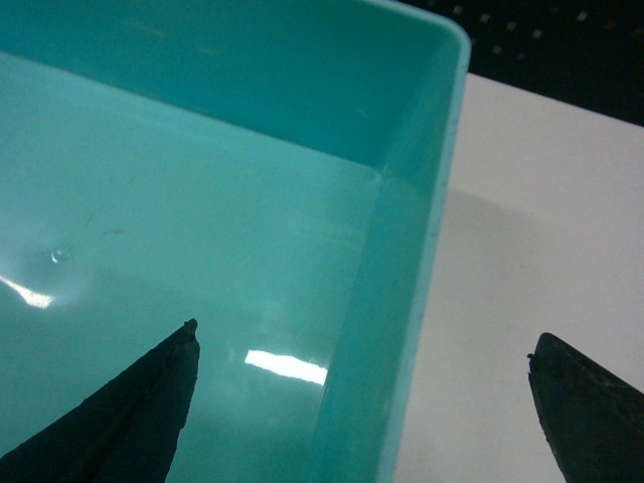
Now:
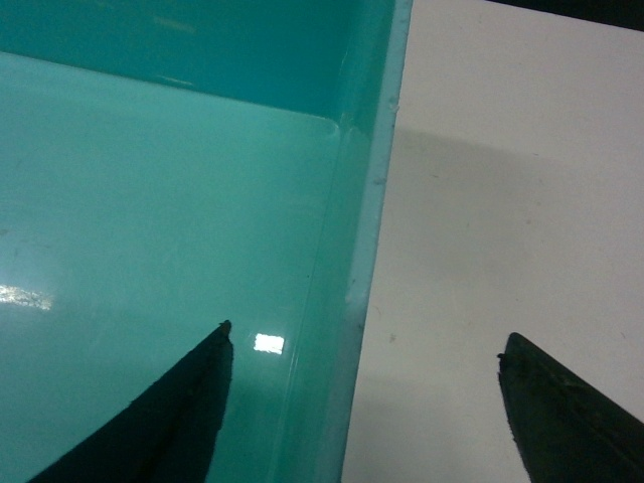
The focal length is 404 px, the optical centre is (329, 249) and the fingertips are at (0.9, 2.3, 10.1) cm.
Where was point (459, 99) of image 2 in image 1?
[474, 162]
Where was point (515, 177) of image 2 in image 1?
[515, 230]
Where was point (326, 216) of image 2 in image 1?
[366, 248]
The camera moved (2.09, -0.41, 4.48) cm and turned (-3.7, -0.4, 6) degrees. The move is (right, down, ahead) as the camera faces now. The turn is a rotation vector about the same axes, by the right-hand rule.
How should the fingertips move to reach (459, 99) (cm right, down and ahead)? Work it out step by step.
In image 1: (474, 162)
Lens distortion: small
Corrected for the turn = (474, 162) rotated by (3.7, 0.4, -6) degrees = (468, 119)
Shift in y = 119 − 99 = 20 px
Pixels from centre = 119 − 249 = -130 px
Depth = (focal length × move down − pixels from centre × move ahead) / shift = (404 × (-0.41) − (-130) × 4.48) / 20 = (-165.64 − (-582.4)) / 20 = 416.76 / 20 = 20.8 cm
Right of the camera = (x − centre x) × depth / focal length = (459 − 329) × 20.8 / 404 = 6.7 cm
Down from the camera = (y − centre y) × depth / focal length = (99 − 249) × 20.8 / 404 = -7.7 cm
From the fingertips = (right, down, depth) − fingertips = (6.7, -7.7, 20.8) − (0.9, 2.3, 10.1) = (5.8, -10.0, 10.7) cm
Between the fingers? no
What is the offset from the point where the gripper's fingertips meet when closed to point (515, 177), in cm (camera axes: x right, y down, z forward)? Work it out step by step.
In image 1: (515, 230)
Lens distortion: small
Corrected for the turn = (515, 230) rotated by (3.7, 0.4, -6) degrees = (515, 184)
Shift in y = 184 − 177 = 7 px, too small to triangulate
Depth ≈ 19.6 cm
Right of the camera = (x − centre x) × depth / focal length = (515 − 329) × 19.6 / 404 = 9.0 cm
Down from the camera = (y − centre y) × depth / focal length = (177 − 249) × 19.6 / 404 = -3.5 cm
From the fingertips = (right, down, depth) − fingertips = (9.0, -3.5, 19.6) − (0.9, 2.3, 10.1) = (8.1, -5.8, 9.5) cm
Between the fingers? no
